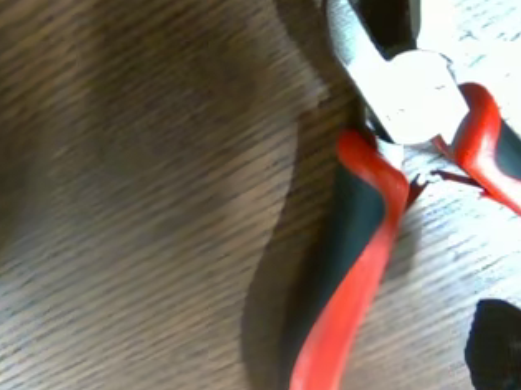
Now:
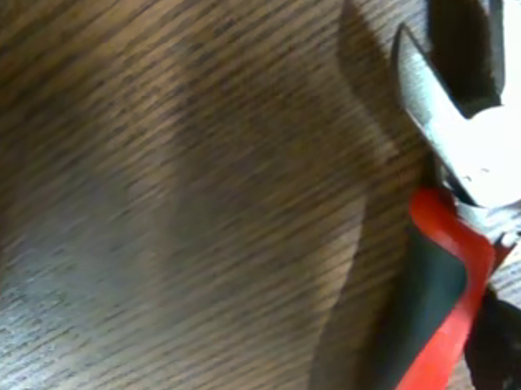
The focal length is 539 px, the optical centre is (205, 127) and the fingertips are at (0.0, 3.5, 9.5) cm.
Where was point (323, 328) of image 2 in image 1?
[256, 266]
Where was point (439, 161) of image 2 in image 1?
[363, 104]
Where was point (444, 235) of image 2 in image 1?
[365, 170]
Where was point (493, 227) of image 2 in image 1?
[410, 171]
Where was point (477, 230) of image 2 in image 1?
[394, 166]
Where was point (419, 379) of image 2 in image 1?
[338, 308]
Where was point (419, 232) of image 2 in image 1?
[344, 168]
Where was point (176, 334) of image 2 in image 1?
[117, 272]
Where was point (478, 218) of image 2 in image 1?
[395, 155]
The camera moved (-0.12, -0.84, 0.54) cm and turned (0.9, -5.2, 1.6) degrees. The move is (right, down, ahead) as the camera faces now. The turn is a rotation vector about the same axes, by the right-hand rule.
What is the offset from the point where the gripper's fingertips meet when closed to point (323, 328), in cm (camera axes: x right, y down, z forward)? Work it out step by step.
In image 1: (256, 266)
Lens distortion: small
Corrected for the turn = (256, 266) rotated by (-0.9, 5.2, -1.6) degrees = (310, 275)
Disparity in y = 275 - 328 = -53 px
Pixels from centre = 275 - 127 = 148 px
Depth = (focal length * move down - pixels from centre * move ahead) / disparity = (539 * (-0.84) - 148 * 0.54) / (-53) = (-452.76 - 79.92) / (-53) = -532.68 / (-53) = 10.1 cm
Right of the camera = (x - centre x) * depth / focal length = (323 - 205) * 10.1 / 539 = 2.2 cm
Down from the camera = (y - centre y) * depth / focal length = (328 - 127) * 10.1 / 539 = 3.8 cm
Offset = (right, down, depth) - fingertips = (2.2, 3.8, 10.1) - (0.0, 3.5, 9.5) = (2.2, 0.3, 0.6) cm
Between the fingers? maybe
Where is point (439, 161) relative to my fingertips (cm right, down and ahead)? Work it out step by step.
In image 1: (363, 104)
Lens distortion: small
Corrected for the turn = (363, 104) rotated by (-0.9, 5.2, -1.6) degrees = (417, 107)
Disparity in y = 107 - 161 = -54 px
Pixels from centre = 107 - 127 = -20 px
Depth = (focal length * move down - pixels from centre * move ahead) / disparity = (539 * (-0.84) - (-20) * 0.54) / (-54) = (-452.76 - (-10.8)) / (-54) = -441.96 / (-54) = 8.2 cm
Right of the camera = (x - centre x) * depth / focal length = (439 - 205) * 8.2 / 539 = 3.6 cm
Down from the camera = (y - centre y) * depth / focal length = (161 - 127) * 8.2 / 539 = 0.5 cm
Offset = (right, down, depth) - fingertips = (3.6, 0.5, 8.2) - (0.0, 3.5, 9.5) = (3.6, -3.0, -1.3) cm
Between the fingers? no
